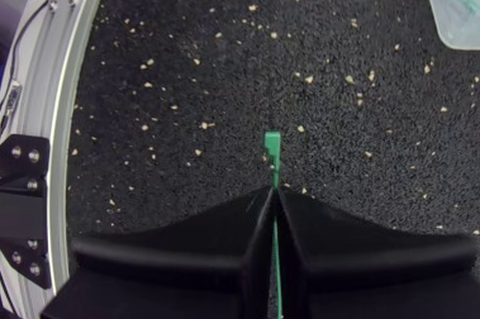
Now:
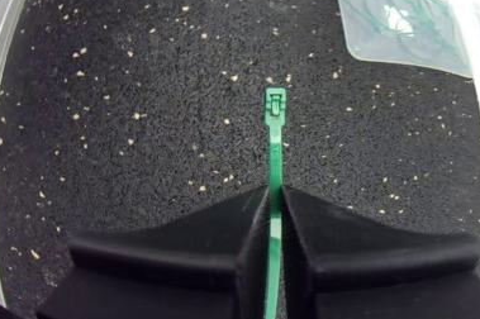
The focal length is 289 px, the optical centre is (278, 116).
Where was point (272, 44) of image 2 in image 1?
[352, 38]
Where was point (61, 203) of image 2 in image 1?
[129, 210]
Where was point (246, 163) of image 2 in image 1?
[322, 176]
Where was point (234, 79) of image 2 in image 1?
[309, 80]
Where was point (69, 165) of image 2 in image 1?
[137, 175]
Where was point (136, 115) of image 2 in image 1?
[203, 125]
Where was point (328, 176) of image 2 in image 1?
[417, 191]
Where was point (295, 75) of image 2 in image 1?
[380, 71]
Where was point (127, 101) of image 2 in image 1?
[194, 111]
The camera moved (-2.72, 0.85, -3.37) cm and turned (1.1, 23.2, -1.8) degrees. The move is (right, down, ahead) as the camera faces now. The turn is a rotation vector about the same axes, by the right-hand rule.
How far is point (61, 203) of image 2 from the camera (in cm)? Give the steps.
In image 1: (129, 210)
Lens distortion: too large to triangulate
Depth ≈ 18.1 cm
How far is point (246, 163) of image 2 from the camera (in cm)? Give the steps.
In image 1: (322, 176)
Lens distortion: small
With the camera's turn undone = (322, 176) rotated by (-1.1, -23.2, 1.8) degrees = (201, 183)
Disparity in x = 201 - 246 = -45 px
Pixels from centre = 201 - 278 = -77 px
Depth = (focal length × move right - pixels from centre × move ahead) / disparity = (289 × (-2.72) - (-77) × (-3.37)) / (-45) = (-786.08 - 259.49) / (-45) = -1045.57 / (-45) = 23.2 cm
